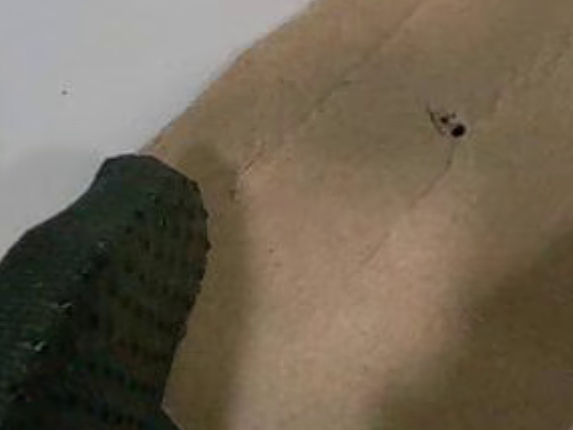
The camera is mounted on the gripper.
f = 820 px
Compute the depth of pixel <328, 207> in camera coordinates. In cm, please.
10.0

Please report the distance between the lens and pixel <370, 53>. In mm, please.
106

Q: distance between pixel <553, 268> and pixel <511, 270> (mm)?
5

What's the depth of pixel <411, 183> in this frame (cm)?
9.9

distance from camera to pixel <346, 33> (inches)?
4.2

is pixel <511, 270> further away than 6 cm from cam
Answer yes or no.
Yes.

